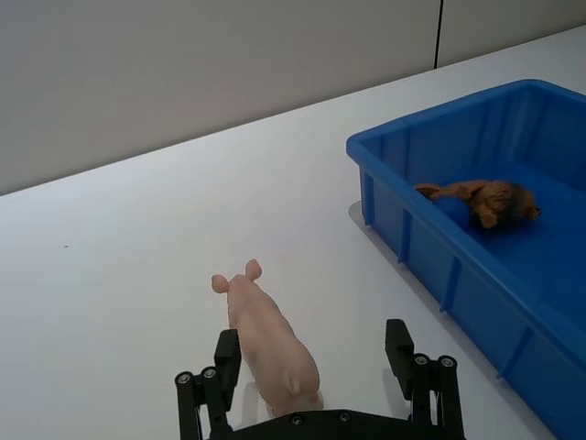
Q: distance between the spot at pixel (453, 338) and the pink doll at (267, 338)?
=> They're about 115 millimeters apart.
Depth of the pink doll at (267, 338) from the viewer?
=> The depth is 171 millimeters.
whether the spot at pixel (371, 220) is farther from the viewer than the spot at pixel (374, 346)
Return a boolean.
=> true
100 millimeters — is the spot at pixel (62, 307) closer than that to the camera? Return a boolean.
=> false
